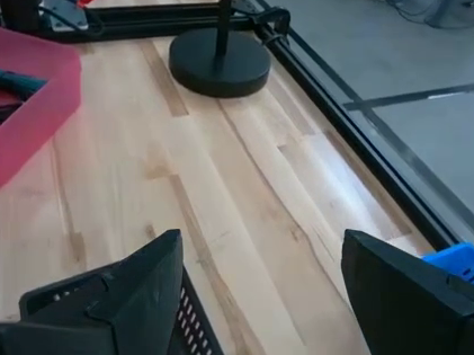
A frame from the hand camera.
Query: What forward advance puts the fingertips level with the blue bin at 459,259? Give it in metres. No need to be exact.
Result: 0.19 metres
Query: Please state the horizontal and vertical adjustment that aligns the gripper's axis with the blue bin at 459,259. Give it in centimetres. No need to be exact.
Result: 20 centimetres to the right and 12 centimetres down
